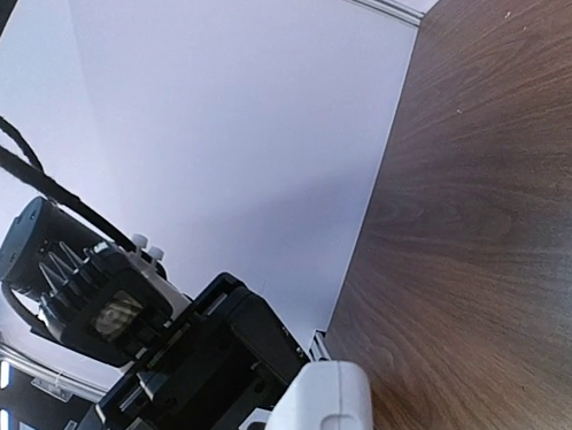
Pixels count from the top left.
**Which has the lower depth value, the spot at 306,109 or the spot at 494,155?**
spot at 494,155

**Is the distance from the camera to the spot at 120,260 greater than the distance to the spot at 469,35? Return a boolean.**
false

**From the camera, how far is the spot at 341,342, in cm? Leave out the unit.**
63.1

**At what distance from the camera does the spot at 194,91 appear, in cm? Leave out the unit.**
75.6

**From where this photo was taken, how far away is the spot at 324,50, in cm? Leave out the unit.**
77.2

